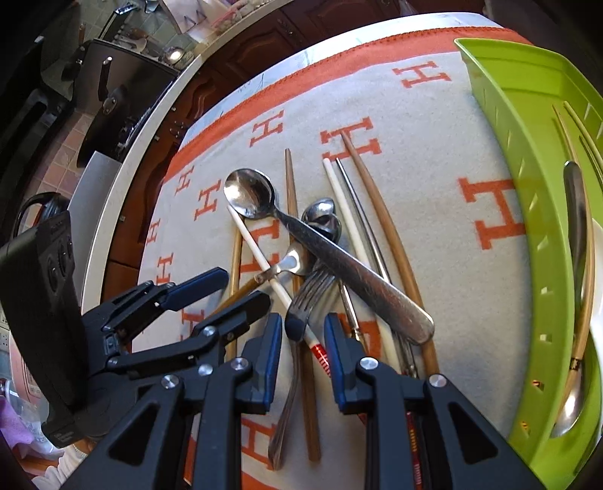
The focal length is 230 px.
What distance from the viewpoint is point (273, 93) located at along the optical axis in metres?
0.25

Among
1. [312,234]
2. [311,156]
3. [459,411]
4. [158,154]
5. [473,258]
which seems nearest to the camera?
[459,411]

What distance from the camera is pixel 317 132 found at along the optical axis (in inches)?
7.10

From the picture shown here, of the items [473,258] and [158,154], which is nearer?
[473,258]

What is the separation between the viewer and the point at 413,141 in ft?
0.42

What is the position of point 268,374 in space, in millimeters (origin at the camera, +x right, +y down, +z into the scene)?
(-12, 42, 77)

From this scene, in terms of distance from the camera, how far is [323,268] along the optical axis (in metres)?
0.14

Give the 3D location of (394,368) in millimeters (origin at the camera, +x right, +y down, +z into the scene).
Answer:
(46, 54, 100)

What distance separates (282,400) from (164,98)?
732mm

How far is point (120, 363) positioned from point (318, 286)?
12.0 centimetres

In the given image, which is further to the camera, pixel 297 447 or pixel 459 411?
pixel 297 447

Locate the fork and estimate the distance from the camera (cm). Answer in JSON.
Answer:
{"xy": [307, 297], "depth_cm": 12.7}

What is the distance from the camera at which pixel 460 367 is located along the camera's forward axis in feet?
0.28

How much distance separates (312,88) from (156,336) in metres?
0.35

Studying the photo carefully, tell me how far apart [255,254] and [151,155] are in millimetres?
501

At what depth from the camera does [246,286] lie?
0.15 m

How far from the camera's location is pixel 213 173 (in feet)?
0.86

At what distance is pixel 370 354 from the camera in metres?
0.11
